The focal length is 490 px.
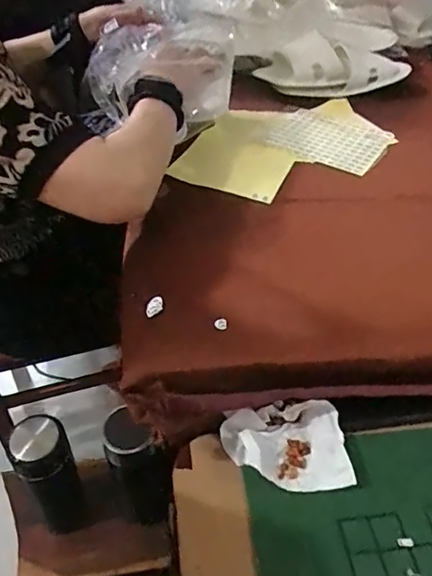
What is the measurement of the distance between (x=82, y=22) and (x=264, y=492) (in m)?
0.77

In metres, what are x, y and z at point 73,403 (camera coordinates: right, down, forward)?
(-0.409, 0.330, 1.414)

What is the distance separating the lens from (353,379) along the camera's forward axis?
0.49 m

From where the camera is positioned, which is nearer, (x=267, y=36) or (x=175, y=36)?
(x=175, y=36)

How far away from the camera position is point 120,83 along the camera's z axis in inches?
26.81

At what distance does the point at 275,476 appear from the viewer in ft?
1.60

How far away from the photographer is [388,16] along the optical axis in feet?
3.50

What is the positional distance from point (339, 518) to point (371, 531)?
0.03 meters

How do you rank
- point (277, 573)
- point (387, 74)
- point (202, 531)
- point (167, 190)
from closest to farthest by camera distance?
point (277, 573) → point (202, 531) → point (167, 190) → point (387, 74)

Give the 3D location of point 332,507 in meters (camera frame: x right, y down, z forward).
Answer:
(0.110, 0.208, 0.473)

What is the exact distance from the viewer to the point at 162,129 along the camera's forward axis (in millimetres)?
587

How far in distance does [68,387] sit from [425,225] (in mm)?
778

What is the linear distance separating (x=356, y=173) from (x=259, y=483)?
46.1 centimetres

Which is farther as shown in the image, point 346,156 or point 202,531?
point 346,156

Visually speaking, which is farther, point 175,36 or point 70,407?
point 70,407

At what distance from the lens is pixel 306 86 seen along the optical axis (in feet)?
2.83

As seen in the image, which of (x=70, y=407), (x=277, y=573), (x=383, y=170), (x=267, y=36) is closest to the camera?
(x=277, y=573)

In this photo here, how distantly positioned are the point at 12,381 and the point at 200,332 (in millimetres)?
922

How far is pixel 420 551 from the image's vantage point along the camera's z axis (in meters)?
0.45

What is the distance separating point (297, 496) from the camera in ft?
1.58

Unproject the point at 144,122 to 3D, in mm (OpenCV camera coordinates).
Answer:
(-85, -197, 581)

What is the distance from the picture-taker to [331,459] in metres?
0.49

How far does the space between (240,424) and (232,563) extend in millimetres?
134
